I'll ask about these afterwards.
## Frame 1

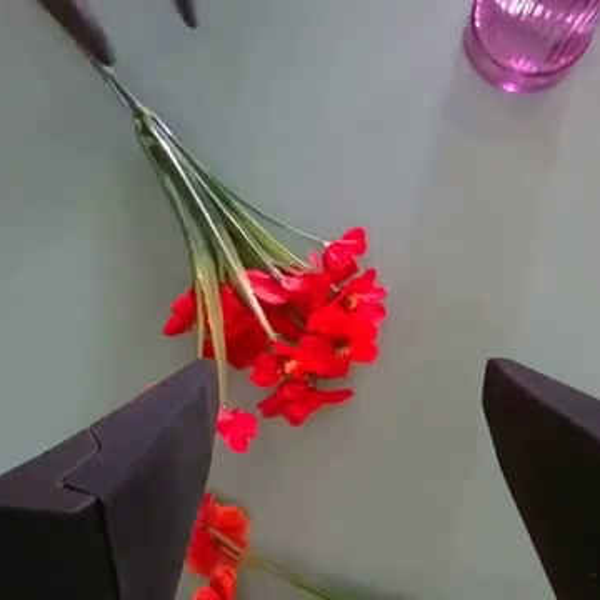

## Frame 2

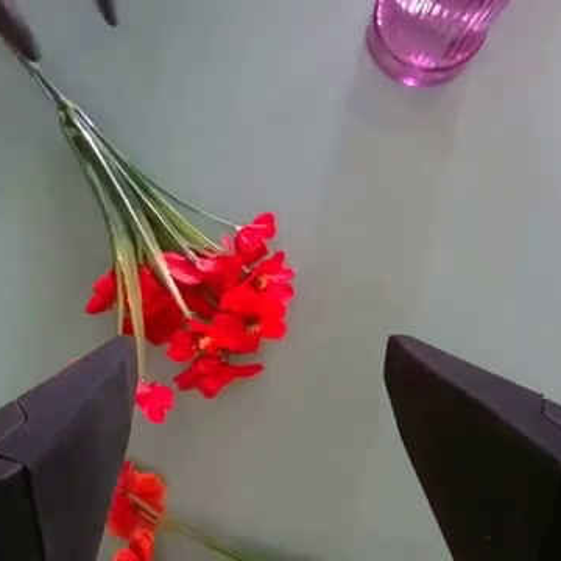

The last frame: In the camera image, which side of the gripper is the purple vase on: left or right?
right
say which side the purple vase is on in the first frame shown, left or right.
right
